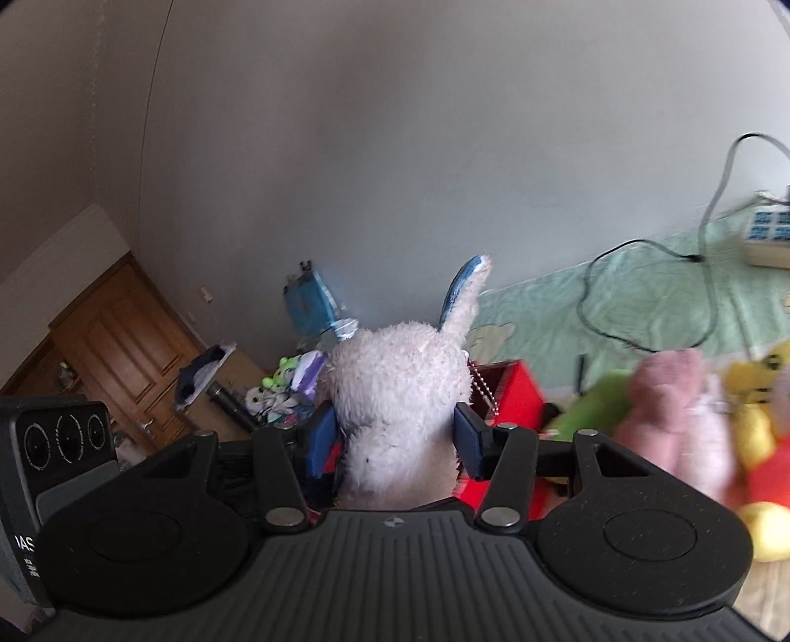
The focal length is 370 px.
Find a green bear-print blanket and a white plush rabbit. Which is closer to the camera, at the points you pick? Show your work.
Green bear-print blanket: pixel (642, 296), depth ≈ 42.3 cm
White plush rabbit: pixel (395, 385), depth ≈ 12.0 cm
Compare the depths: 12.0 < 42.3
Answer: white plush rabbit
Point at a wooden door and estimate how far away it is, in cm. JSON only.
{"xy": [123, 345], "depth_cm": 210.3}
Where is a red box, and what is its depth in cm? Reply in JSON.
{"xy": [513, 395], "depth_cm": 28.3}
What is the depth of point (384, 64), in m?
0.541
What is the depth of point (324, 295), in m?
1.043
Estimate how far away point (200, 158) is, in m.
1.004
